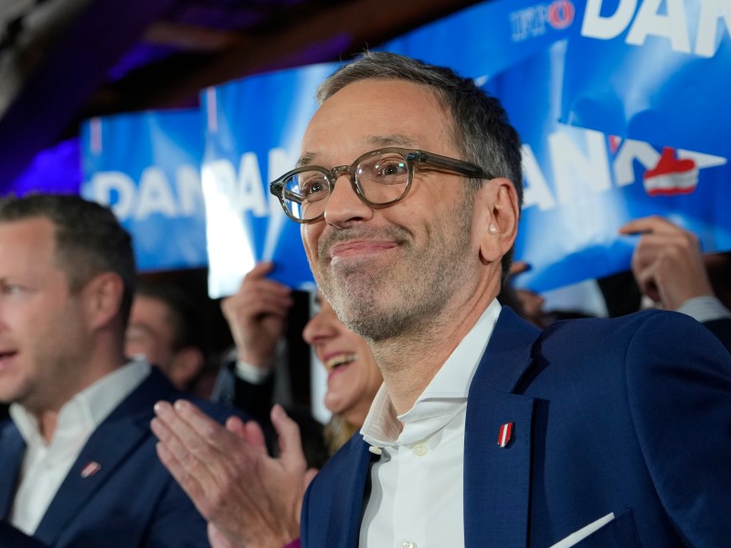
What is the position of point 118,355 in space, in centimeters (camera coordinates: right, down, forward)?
(-72, 24, 278)

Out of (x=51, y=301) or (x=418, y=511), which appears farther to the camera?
(x=51, y=301)

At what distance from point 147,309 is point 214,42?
4.99ft

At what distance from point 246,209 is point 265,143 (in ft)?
0.70

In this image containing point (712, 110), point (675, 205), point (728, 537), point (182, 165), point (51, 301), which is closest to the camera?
point (728, 537)

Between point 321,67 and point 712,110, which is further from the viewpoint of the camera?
point 321,67

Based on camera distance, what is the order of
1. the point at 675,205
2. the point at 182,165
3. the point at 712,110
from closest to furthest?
the point at 712,110 → the point at 675,205 → the point at 182,165

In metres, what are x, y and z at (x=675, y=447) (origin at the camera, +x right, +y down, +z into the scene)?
(0.38, 0.21, 1.15)

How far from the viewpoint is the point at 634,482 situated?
1.18m

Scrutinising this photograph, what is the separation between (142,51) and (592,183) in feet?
10.8

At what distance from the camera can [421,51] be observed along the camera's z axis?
2726mm

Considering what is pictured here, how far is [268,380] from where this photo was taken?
309 cm

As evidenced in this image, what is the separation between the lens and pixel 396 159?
1.48 metres

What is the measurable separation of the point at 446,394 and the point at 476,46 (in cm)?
141

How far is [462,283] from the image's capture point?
1502mm

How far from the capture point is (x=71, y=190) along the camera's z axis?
5.51 m

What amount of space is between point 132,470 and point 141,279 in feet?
8.68

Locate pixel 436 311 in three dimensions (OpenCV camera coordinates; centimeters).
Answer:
(11, 6, 148)

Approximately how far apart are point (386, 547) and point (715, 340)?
588mm

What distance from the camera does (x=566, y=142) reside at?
232 cm

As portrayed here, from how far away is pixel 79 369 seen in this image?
8.76ft

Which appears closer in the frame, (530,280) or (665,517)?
(665,517)

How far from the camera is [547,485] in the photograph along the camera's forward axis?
125cm
